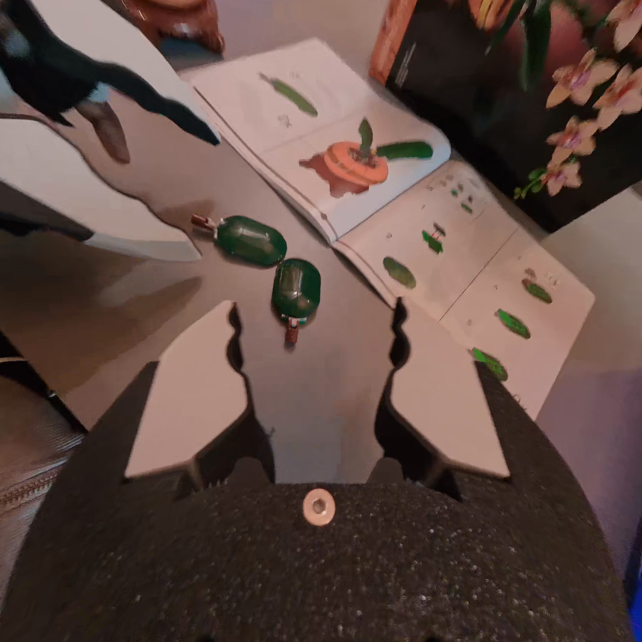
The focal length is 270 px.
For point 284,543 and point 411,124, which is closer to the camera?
point 284,543

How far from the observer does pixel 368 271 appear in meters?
0.200

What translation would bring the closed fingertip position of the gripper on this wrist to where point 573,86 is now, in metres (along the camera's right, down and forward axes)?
(0.190, -0.165, 0.058)

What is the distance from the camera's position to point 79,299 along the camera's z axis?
153 millimetres

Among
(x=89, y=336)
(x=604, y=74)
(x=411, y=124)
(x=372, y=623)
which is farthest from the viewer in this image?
(x=411, y=124)

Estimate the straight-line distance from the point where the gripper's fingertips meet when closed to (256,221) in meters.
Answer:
0.096

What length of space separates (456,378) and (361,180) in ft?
0.640

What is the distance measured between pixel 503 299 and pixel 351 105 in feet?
0.775

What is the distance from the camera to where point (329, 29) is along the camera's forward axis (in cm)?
30.7

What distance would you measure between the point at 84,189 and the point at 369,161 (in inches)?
8.07

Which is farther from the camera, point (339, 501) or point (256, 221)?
point (256, 221)

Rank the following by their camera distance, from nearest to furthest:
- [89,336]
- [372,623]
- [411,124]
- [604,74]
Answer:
[372,623] < [89,336] < [604,74] < [411,124]

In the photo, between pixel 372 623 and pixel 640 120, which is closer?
pixel 372 623

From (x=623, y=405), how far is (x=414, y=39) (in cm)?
37.0

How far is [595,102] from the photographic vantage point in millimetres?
199

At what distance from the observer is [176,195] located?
7.47 inches

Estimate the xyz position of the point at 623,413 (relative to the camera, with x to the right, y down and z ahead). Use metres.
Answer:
(0.245, 0.075, 0.218)

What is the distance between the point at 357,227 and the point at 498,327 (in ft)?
0.456

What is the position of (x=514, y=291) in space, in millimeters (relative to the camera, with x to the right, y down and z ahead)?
(168, -25, 235)

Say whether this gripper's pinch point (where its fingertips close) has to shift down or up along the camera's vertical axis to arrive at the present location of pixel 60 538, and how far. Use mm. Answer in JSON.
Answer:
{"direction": "down", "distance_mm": 49}

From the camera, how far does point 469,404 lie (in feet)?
0.241

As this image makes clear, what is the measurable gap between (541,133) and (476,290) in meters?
0.146

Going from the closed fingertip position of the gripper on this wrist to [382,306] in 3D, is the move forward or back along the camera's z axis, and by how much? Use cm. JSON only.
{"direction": "forward", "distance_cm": 5.6}

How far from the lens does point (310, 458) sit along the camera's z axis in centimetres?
15.4

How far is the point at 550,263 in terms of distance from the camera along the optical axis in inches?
10.19

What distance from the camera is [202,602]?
3.9cm

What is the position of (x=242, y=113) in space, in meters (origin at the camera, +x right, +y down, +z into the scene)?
(-0.067, -0.178, 0.230)
